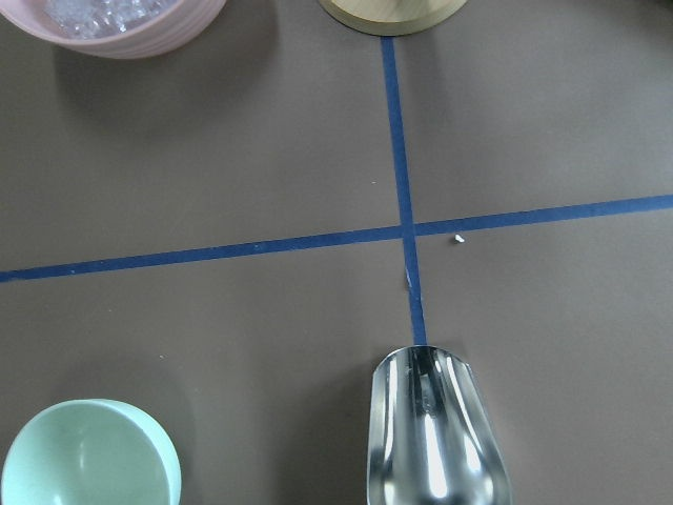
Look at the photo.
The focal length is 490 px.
- Along the viewing direction, how far away is the metal scoop seen at (436, 431)?
- approx. 35 centimeters
- Work out how far the metal scoop seen at (436, 431) is from pixel (600, 401).
- approx. 12 centimeters
- camera to pixel (167, 485) distance pls
- approx. 36 centimeters
- How far away from the viewer does pixel (164, 248) sit?
- approx. 41 centimeters
- If I'm looking through this camera, how far away is pixel (235, 380)?
- approx. 40 centimeters
- Give the depth of pixel (384, 269) relative to the camera.
- approx. 38 centimeters
- i need the depth for pixel (38, 317)
- approx. 42 centimeters
- Estimate the distance between the camera and pixel (14, 113).
- approx. 43 centimeters
